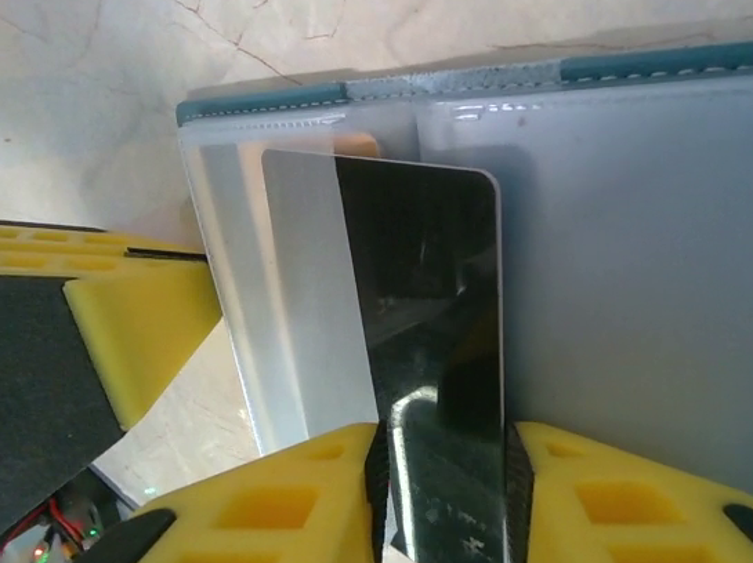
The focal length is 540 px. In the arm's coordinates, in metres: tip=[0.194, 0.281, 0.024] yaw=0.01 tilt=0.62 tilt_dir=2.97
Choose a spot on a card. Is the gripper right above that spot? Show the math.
Card: at (416, 272)
Where the gripper would land: (456, 438)
Gap right in the image ≈ -0.008 m
Gap up in the image ≈ 0.030 m
Image right, in the arm's axes = (cos(yaw), sin(yaw)) = (cos(0.01), sin(0.01)) = (1.000, 0.010)
Image up, in the arm's axes = (-sin(yaw), cos(yaw)) = (-0.010, 1.000)
Move = gap right * image right + gap up * image up = -0.008 * (1.000, 0.010) + 0.030 * (-0.010, 1.000) = (-0.008, 0.030) m
Goal = tip + move = (0.194, 0.281) + (-0.008, 0.030) = (0.186, 0.311) m
Length of the move = sqrt((-0.008)^2 + 0.030^2) = 0.031 m
Lined up (within 0.02 m)? 0.031 >= 0.02, so no
